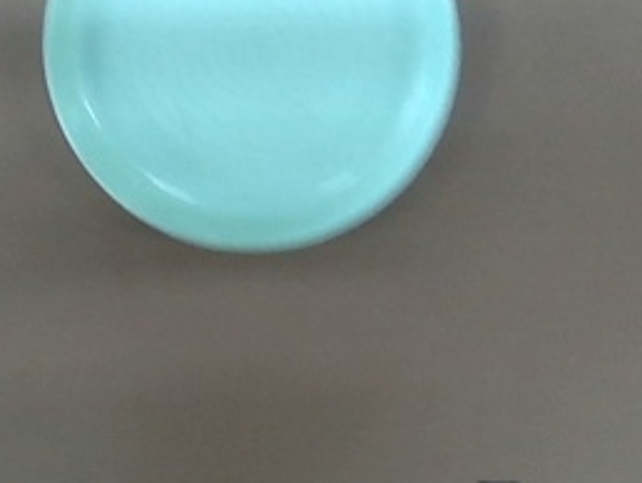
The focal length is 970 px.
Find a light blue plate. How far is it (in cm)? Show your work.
Position in the image: (252, 23)
Edge pixels: (46, 46), (456, 46)
Apparent size = 456 - 46 = 410 px
Real size ≈ 18.7 cm
Depth = focal length * real size / apparent size = 970 * 18.7 / 410 = 44.2 cm
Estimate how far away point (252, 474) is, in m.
0.514
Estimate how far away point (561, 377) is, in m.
0.501
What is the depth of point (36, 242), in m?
0.476
